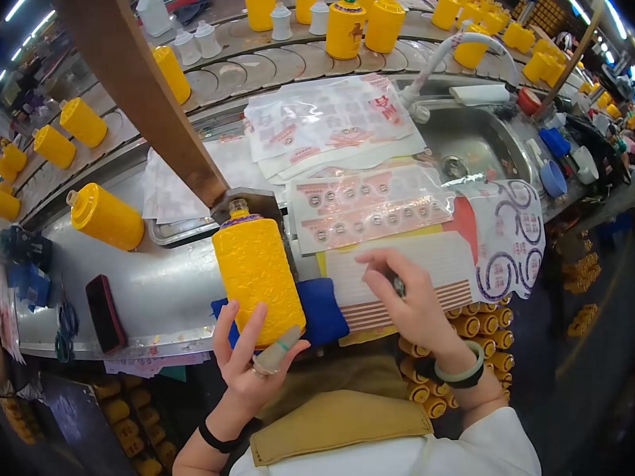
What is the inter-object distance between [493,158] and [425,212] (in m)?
0.420

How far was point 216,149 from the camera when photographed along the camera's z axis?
45.8 centimetres

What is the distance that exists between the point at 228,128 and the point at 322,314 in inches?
16.54

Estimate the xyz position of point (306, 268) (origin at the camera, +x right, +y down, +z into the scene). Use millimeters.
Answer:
(-18, 52, 415)

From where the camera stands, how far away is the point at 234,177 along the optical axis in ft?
1.462

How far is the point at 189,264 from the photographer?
15.85 inches

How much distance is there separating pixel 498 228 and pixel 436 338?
0.350 metres

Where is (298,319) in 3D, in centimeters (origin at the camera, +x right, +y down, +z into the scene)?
(-2.3, 9.9, 28.7)

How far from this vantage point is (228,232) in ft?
0.888

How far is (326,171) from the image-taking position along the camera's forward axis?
0.442 meters

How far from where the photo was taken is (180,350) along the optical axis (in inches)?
14.18

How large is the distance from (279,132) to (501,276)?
0.552 meters

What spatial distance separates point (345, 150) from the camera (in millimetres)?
453

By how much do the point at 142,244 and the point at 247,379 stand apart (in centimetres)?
36.6

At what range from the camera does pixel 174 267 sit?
400 mm

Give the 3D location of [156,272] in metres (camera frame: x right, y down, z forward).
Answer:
(-0.311, 0.070, 0.396)

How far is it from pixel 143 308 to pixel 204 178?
31.6 cm

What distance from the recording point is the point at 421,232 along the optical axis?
1.363 ft
